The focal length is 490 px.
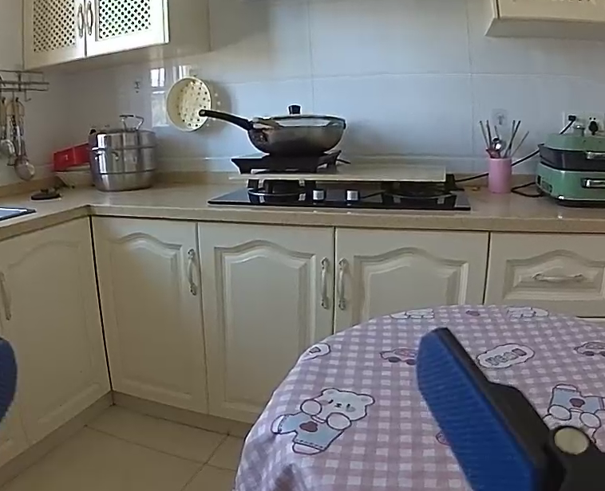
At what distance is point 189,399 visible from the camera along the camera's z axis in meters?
1.61

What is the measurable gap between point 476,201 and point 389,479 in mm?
1126

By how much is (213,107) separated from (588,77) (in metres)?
1.47

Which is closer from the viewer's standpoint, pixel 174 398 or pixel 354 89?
pixel 174 398

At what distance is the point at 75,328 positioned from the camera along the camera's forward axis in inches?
59.08

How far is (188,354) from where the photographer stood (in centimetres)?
155.7

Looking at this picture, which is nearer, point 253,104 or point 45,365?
point 45,365

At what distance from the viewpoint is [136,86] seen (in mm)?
2009

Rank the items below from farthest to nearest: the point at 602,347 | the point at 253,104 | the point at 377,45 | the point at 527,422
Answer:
the point at 253,104 > the point at 377,45 > the point at 602,347 > the point at 527,422

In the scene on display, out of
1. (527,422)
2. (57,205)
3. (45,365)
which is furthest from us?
(57,205)

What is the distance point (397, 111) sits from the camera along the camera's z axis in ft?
5.71

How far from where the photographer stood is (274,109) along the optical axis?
1870mm

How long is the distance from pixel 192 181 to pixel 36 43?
3.069 feet

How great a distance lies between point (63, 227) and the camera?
1.42 metres

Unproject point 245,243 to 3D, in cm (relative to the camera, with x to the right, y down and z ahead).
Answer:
(-16.2, -0.5, 139.8)

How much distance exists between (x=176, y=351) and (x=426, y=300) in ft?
2.69

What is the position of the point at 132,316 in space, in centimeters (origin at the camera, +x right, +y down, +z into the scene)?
(-56.8, 24.8, 159.1)

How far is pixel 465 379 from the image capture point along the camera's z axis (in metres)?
0.11

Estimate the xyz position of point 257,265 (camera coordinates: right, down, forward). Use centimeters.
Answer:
(-12.8, 5.8, 140.4)

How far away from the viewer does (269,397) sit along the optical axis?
150.8 cm

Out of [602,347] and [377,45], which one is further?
[377,45]

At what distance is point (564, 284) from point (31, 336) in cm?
151.3

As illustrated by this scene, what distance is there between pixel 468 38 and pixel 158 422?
5.851ft
